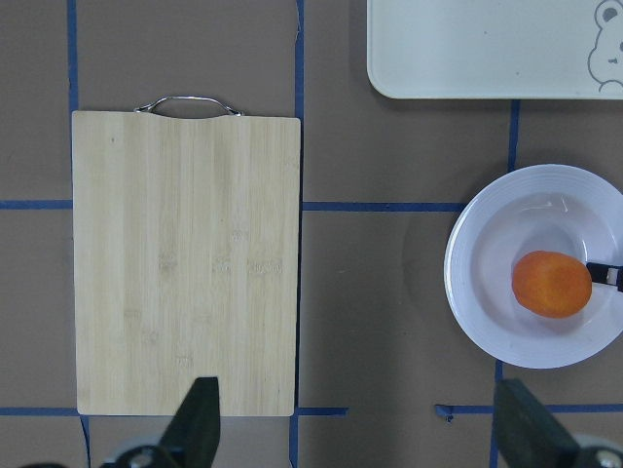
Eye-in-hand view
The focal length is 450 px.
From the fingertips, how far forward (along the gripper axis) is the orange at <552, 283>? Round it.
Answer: About 30 centimetres
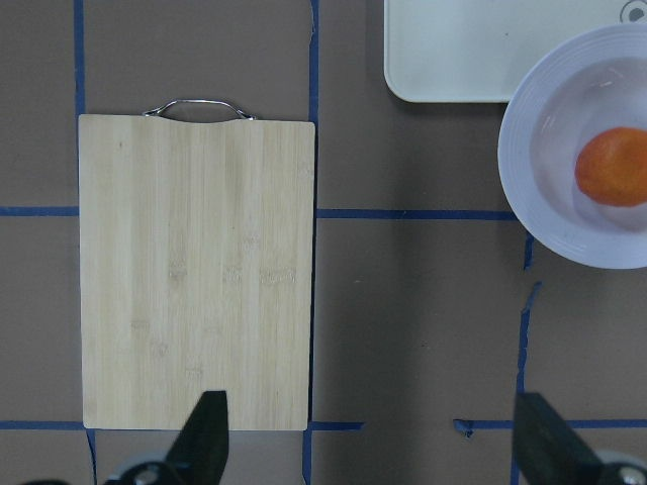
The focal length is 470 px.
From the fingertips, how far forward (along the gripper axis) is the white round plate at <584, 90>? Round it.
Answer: About 30 centimetres
